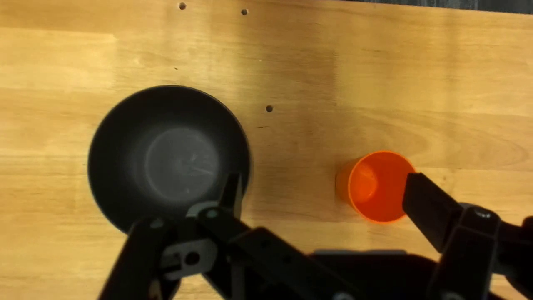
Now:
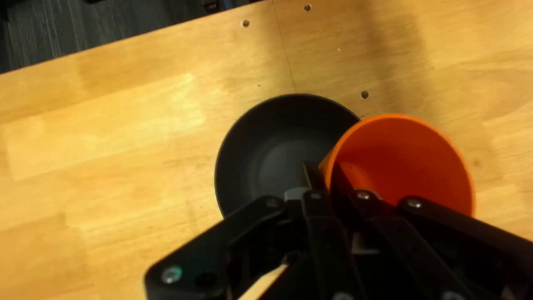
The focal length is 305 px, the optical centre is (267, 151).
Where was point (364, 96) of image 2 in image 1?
[269, 110]
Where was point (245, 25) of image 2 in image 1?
[181, 7]
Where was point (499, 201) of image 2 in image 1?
[351, 235]
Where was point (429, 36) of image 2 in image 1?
[341, 75]
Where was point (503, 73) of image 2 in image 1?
[390, 128]
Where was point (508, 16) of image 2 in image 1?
[411, 81]
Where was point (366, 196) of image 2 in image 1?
on the gripper
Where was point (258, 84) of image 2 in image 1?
[175, 67]
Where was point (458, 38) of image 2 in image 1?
[365, 85]
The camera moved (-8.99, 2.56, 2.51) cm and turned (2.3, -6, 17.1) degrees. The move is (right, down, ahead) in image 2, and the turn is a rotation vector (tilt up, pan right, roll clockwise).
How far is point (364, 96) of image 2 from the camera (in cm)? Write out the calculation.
Match in image 1: (269, 110)
Lens distortion: small
Without the rotation = (269, 110) rotated by (-2.3, 6, -17.1) degrees = (290, 119)
Parallax in x = 290 − 364 = -74 px
Pixels from centre = 290 − 267 = 23 px
Depth = (focal length × move right − pixels from centre × move ahead) ÷ parallax = (305 × (-8.99) − 23 × 2.51) ÷ (-74) = (-2741.95 − 57.73) ÷ (-74) = -2799.68 ÷ (-74) = 37.8 cm
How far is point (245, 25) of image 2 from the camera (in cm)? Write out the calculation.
Match in image 1: (181, 7)
Lens distortion: small
Without the rotation = (181, 7) rotated by (-2.3, 6, -17.1) degrees = (181, 51)
Parallax in x = 181 − 245 = -64 px
Pixels from centre = 181 − 267 = -86 px
Depth = (focal length × move right − pixels from centre × move ahead) ÷ parallax = (305 × (-8.99) − (-86) × 2.51) ÷ (-64) = (-2741.95 − (-215.86)) ÷ (-64) = -2526.09 ÷ (-64) = 39.5 cm
